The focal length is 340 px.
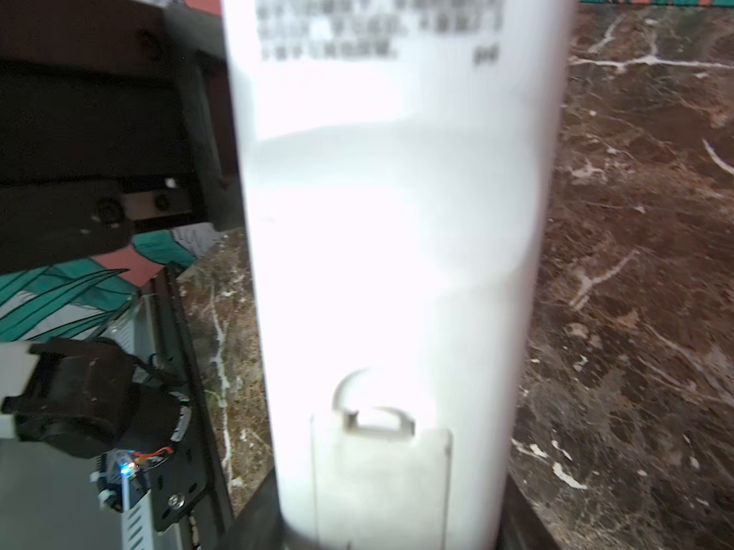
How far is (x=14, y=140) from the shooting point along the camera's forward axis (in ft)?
0.310

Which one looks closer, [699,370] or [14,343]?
[699,370]

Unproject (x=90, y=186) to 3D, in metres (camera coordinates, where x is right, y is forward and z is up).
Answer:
(-0.082, 0.105, 0.024)

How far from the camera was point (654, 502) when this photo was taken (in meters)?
0.190

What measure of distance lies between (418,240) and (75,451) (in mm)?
410

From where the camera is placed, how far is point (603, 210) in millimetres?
301

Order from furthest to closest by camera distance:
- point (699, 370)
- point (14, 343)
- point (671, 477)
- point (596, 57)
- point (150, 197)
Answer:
1. point (596, 57)
2. point (14, 343)
3. point (699, 370)
4. point (671, 477)
5. point (150, 197)

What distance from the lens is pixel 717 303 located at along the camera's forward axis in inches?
8.93

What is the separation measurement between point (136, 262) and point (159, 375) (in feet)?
0.974

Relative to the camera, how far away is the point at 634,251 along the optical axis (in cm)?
27.1

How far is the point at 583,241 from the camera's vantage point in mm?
296

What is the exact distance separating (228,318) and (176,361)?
0.087 metres

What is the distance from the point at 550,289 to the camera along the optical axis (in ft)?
0.942

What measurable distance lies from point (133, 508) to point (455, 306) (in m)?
0.482

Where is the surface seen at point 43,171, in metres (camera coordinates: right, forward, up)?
(-0.089, 0.099, 0.027)

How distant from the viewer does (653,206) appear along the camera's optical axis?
0.929 feet

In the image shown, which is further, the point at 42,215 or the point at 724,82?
the point at 724,82

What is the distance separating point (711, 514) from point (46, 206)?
333 millimetres

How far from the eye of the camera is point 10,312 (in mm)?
552

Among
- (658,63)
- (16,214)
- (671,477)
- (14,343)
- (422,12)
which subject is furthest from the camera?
(658,63)

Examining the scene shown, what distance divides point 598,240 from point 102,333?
2.501 ft

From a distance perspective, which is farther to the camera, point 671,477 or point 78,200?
point 671,477

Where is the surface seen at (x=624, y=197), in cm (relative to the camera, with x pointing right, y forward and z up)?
(23.7, 29.9, 6.6)
